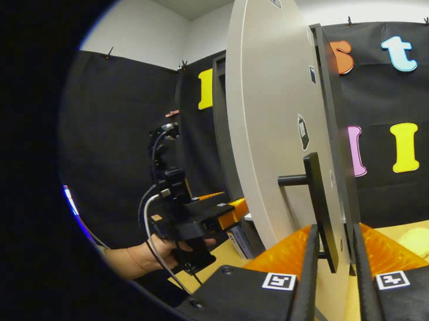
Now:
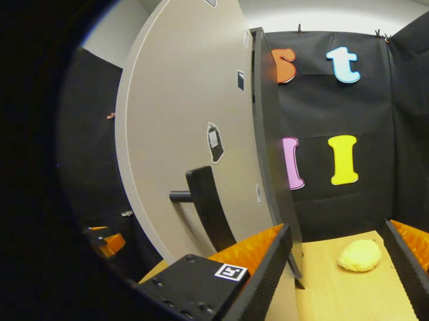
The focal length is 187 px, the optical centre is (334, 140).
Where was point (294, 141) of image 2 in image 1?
[357, 129]
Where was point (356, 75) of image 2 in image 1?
[413, 64]
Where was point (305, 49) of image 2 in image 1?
[360, 40]
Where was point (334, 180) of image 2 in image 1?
[396, 168]
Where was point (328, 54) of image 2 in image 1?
[383, 44]
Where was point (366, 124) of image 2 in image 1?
[427, 112]
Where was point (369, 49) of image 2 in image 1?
[421, 37]
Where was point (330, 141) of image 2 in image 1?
[392, 129]
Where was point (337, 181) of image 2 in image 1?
[399, 169]
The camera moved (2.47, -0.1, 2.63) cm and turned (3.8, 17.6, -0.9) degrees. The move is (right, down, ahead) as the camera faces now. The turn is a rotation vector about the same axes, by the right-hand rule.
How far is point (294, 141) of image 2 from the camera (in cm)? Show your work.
Match in image 1: (357, 129)
Lens distortion: small
With the camera's turn undone = (357, 129) rotated by (-3.8, -17.6, 0.9) degrees = (299, 141)
Shift in x = 299 - 294 = 5 px, too small to triangulate
Estimated depth: about 85.2 cm
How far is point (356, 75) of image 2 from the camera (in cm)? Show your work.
Match in image 1: (413, 64)
Lens distortion: too large to triangulate
Estimated depth: about 91.9 cm
